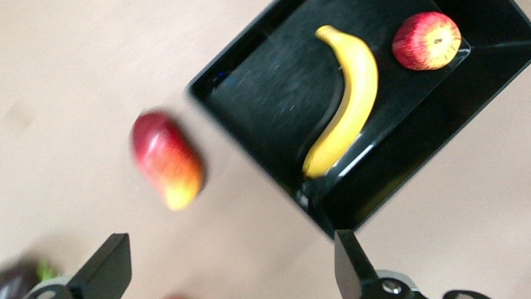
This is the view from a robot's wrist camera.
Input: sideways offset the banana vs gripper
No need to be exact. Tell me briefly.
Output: For the banana: 12 cm to the right.
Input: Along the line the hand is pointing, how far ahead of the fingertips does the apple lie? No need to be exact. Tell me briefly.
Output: The apple: 25 cm.
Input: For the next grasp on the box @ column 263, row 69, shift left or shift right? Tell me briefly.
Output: The box? right.
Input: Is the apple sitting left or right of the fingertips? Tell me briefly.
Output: From what I can see, right.
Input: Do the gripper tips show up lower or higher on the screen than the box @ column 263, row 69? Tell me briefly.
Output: In the 2D image, the gripper tips appear lower than the box @ column 263, row 69.
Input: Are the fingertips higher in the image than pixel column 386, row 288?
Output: Yes.
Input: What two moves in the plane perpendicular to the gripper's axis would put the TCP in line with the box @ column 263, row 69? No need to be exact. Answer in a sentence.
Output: It's 2 cm to the right and 9 cm up in the gripper's frame.
